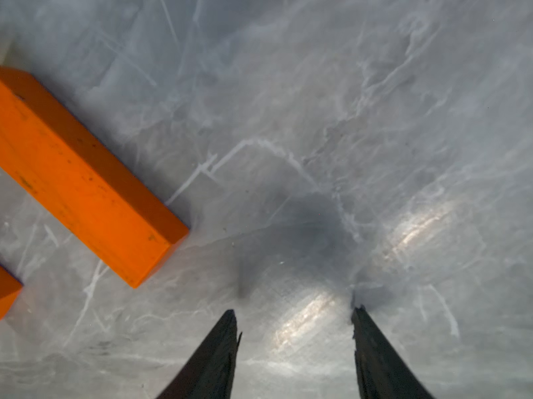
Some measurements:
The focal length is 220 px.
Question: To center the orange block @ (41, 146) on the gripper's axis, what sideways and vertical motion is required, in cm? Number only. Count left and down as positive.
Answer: [+9.5, -6.6]

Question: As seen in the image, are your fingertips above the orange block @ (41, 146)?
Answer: no

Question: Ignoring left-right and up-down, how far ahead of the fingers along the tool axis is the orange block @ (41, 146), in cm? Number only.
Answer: 1.9

